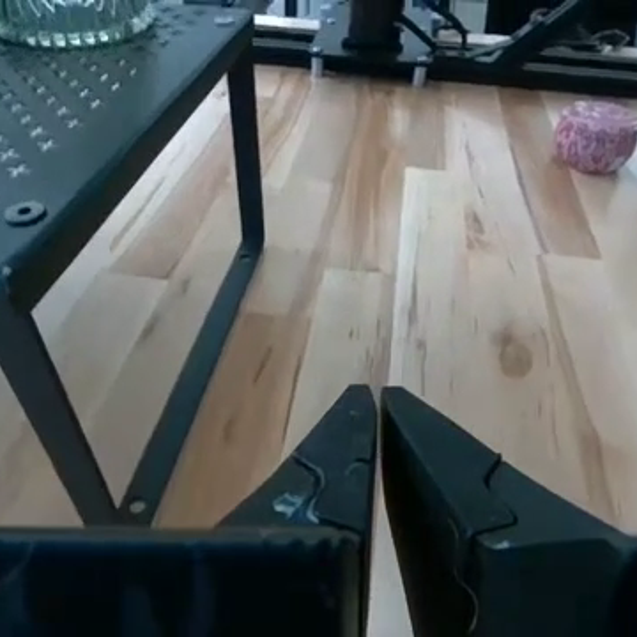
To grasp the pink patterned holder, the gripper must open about 63 mm.
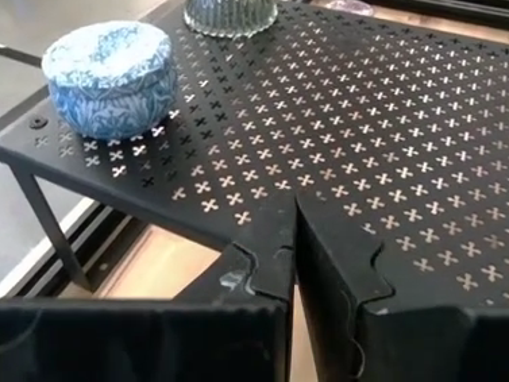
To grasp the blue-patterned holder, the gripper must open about 57 mm.
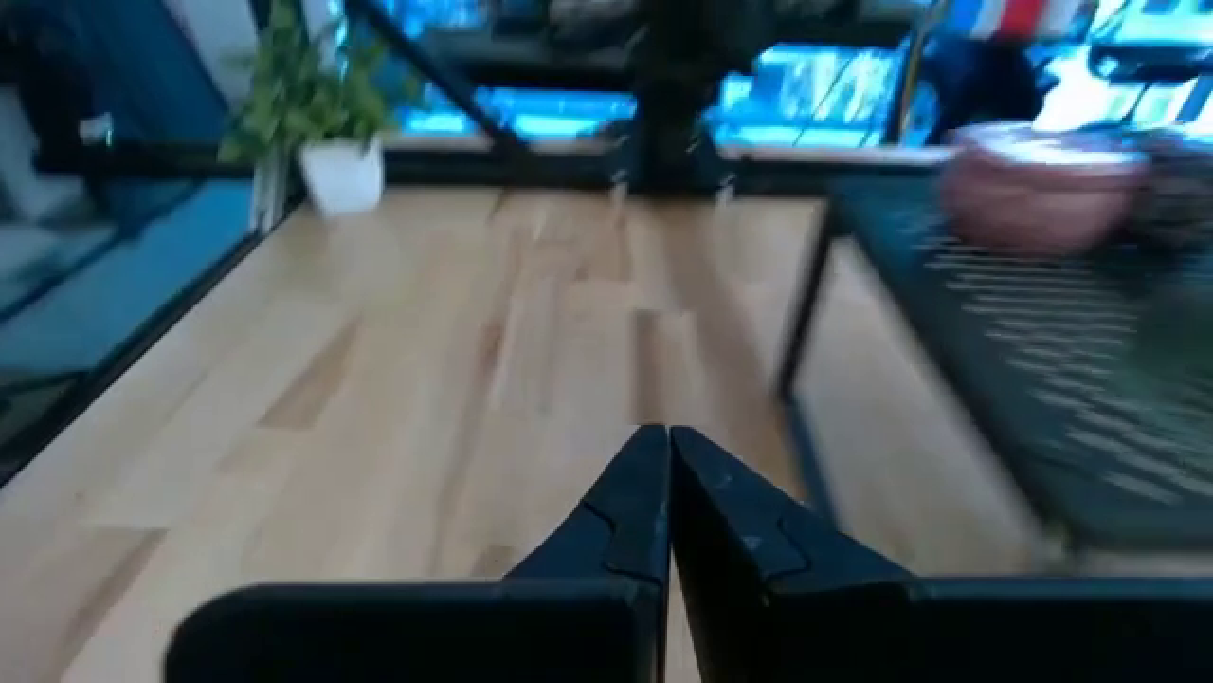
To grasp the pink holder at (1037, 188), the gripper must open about 49 mm.
